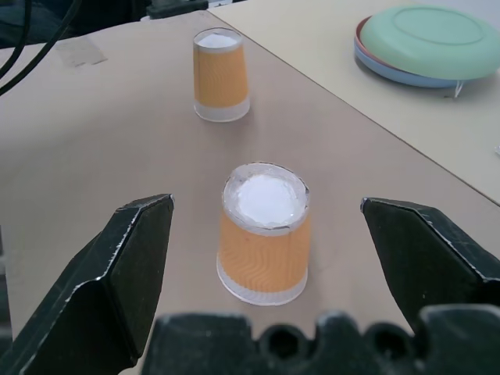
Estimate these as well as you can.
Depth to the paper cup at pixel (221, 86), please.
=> 352 millimetres or so.
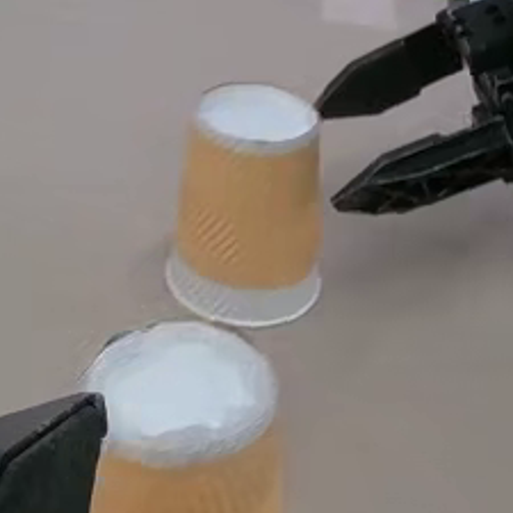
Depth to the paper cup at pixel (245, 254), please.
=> 361 millimetres or so.
